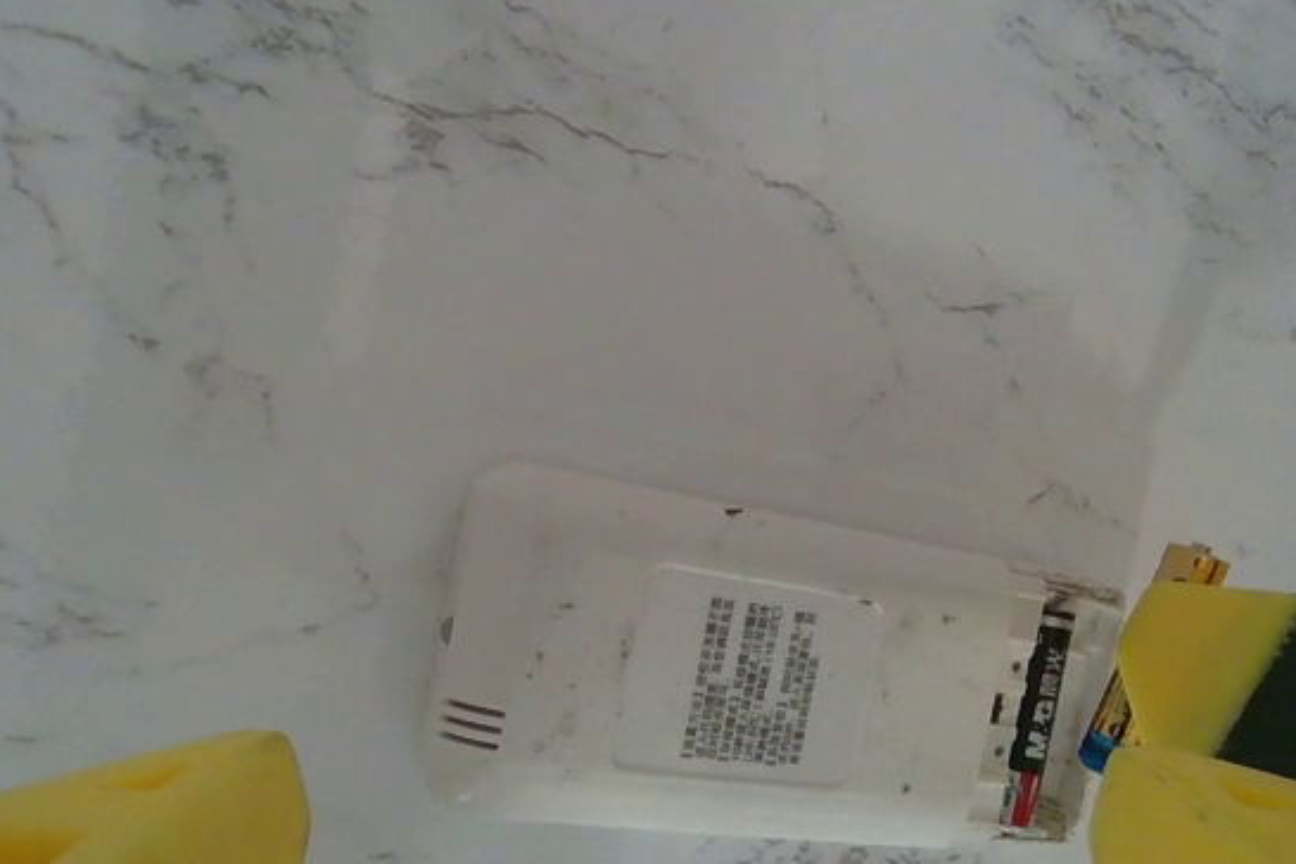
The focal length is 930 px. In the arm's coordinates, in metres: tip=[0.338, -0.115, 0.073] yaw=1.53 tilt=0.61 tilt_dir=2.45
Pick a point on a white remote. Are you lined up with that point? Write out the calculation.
White remote: pixel (744, 682)
Going straight down, the gripper lands at: (585, 689)
Offset right in the image ~ 0.026 m
Offset up in the image ~ -0.001 m
Image right, in the arm's axes = (cos(yaw), sin(yaw)) = (cos(1.53), sin(1.53)) = (0.041, 0.999)
Image up, in the arm's axes = (-sin(yaw), cos(yaw)) = (-0.999, 0.041)
Move = offset right * image right + offset up * image up = 0.026 * (0.041, 0.999) + (-0.001) * (-0.999, 0.041) = (0.002, 0.026) m
New position = tip + move = (0.338, -0.115) + (0.002, 0.026) = (0.340, -0.089) m
Distance to move = sqrt(0.002**2 + 0.026**2) = 0.026 m
Lined up (within 0.02 m)? 0.026 >= 0.02, so no
